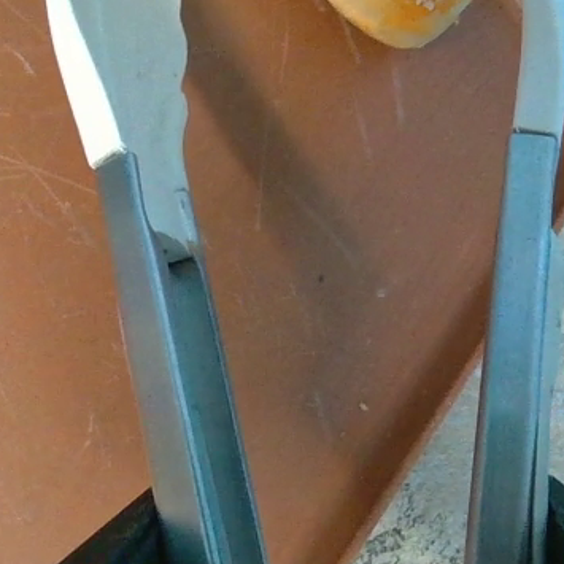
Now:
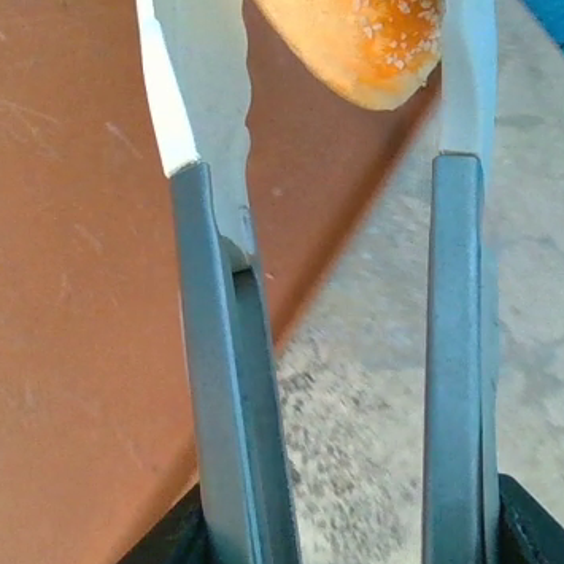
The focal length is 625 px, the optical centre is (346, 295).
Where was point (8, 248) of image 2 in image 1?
[15, 378]
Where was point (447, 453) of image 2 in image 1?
moved
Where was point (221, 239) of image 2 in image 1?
moved
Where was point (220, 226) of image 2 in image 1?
moved
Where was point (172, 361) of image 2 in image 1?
hidden
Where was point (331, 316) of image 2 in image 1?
[432, 454]
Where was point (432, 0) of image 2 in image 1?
moved
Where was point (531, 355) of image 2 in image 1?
out of view
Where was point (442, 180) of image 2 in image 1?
moved
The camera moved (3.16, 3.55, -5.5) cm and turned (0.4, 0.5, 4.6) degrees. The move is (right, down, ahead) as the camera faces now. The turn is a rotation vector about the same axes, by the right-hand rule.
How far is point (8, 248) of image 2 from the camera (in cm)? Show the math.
In image 1: (15, 378)
Lens distortion: small
Corrected for the turn = (15, 378) rotated by (-0.4, -0.5, -4.6) degrees = (16, 409)
Parallax in y = 409 − 248 = 161 px
Pixels from centre = 409 − 295 = 114 px
Depth = (focal length × move down − pixels from centre × move ahead) ÷ parallax = (625 × 3.55 − 114 × (-5.5)) ÷ 161 = (2218.75 − (-627)) ÷ 161 = 2845.75 ÷ 161 = 17.7 cm
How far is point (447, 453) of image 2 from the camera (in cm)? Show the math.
In image 1: it moved, so can't triangulate
Depth by eye ≈ 7.6 cm
